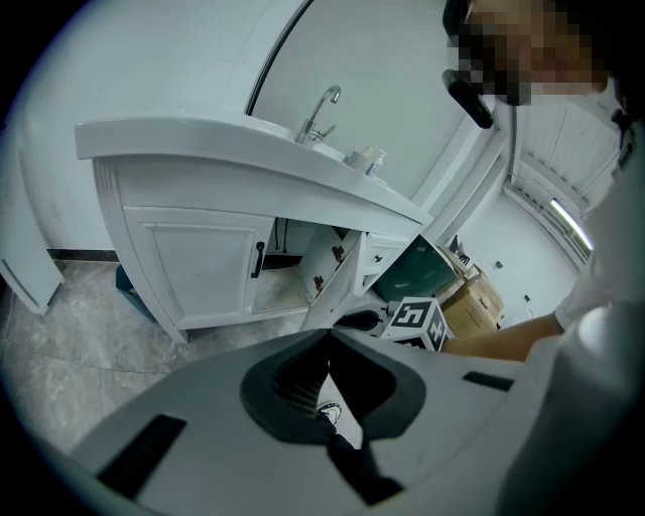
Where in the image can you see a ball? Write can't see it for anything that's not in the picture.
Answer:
can't see it
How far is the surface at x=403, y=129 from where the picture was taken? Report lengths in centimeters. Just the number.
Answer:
83.6
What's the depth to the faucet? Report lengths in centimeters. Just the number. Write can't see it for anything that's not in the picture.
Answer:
50.6
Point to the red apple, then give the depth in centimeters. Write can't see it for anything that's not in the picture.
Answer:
can't see it
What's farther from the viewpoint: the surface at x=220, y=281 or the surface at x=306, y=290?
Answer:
surface at x=306, y=290
